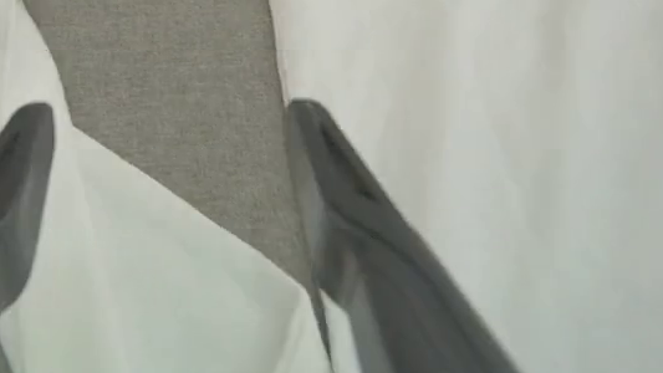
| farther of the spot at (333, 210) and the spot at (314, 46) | The spot at (314, 46) |
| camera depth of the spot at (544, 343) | 203 millimetres |
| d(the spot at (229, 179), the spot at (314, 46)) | 68 millimetres |
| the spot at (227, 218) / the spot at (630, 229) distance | 125 millimetres |
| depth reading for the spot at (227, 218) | 202 millimetres |
